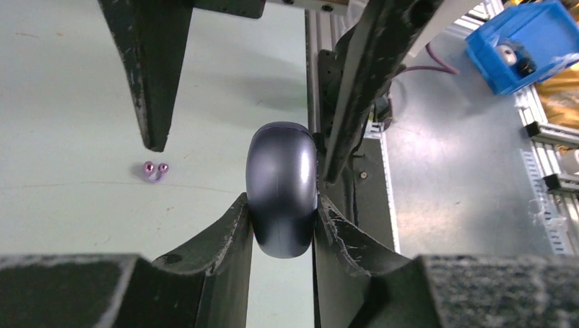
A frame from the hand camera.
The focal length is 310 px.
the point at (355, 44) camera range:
12.6 centimeters
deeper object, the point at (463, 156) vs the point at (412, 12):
the point at (463, 156)
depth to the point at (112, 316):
3.1 centimeters
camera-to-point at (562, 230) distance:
58.3 centimeters
